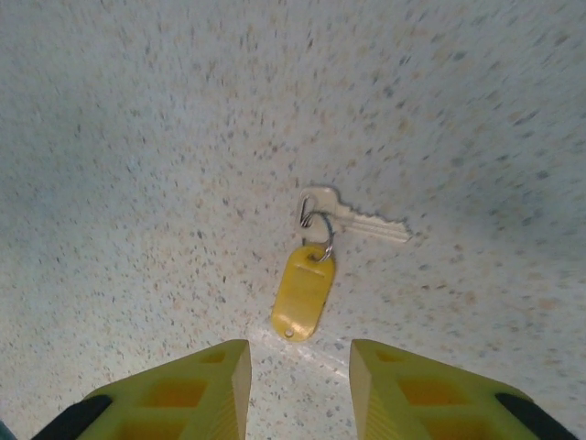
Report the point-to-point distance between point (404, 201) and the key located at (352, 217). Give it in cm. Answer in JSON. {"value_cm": 2.3}
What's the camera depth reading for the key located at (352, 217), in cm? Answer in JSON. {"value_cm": 15.7}
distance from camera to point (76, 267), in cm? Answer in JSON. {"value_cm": 26.8}
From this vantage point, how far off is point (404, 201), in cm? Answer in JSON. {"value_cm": 14.7}
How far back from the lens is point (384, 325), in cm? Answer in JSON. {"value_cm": 15.4}
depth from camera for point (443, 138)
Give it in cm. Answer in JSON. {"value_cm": 13.8}
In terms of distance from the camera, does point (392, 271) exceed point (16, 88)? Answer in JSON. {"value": false}
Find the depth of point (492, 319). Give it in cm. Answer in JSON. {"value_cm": 13.3}
